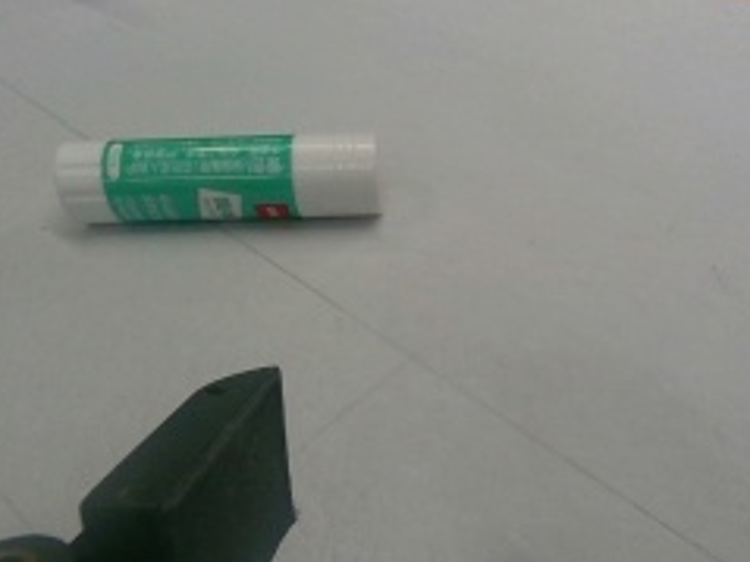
the glue stick at pixel column 243, row 177 longest visible dimension: 0.094 m
the glue stick at pixel column 243, row 177 est. width: 0.023 m
distance from camera to the glue stick at pixel column 243, row 177: 0.205 m
